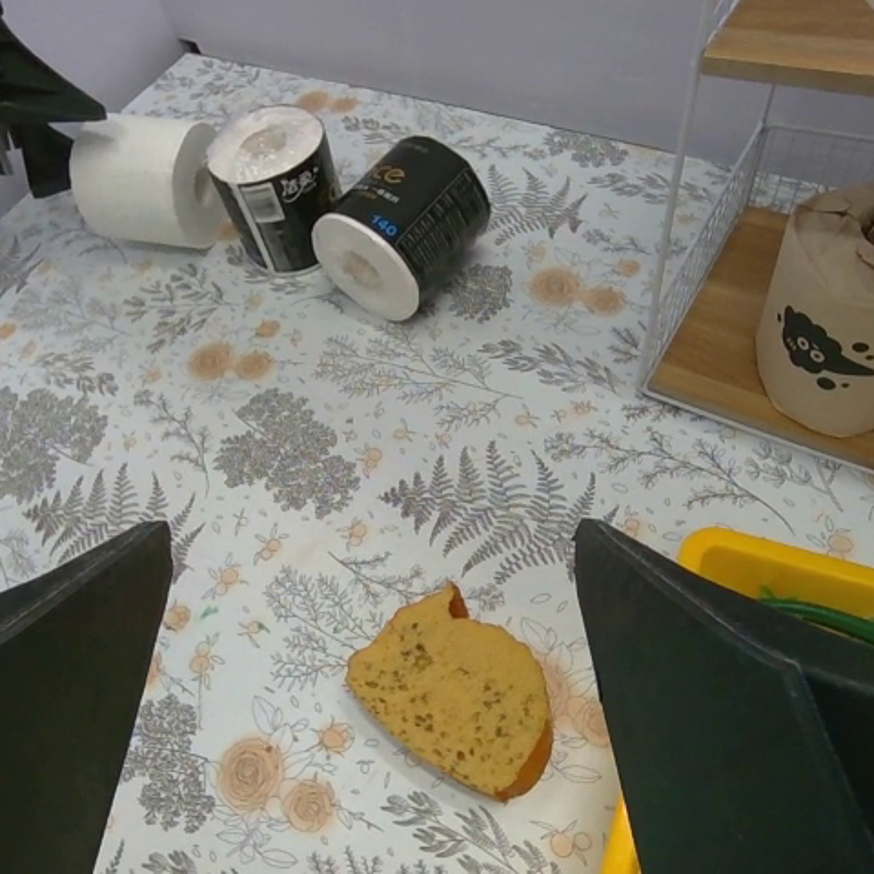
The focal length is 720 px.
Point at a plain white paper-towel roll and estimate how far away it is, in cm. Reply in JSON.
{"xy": [141, 181], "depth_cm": 61.1}
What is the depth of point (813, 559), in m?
0.355
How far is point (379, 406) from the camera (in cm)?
54.1
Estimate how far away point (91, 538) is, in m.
0.532
